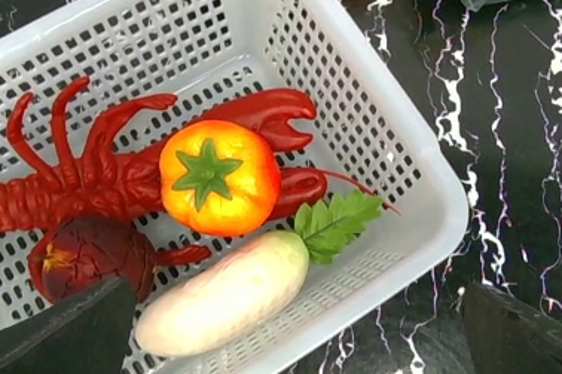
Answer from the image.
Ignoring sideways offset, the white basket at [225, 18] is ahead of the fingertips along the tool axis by 0.317 metres.
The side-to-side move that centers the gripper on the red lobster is 0.132 metres to the left.
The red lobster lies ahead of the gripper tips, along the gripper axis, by 0.199 metres.
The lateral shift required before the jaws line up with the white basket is 0.061 metres to the left.
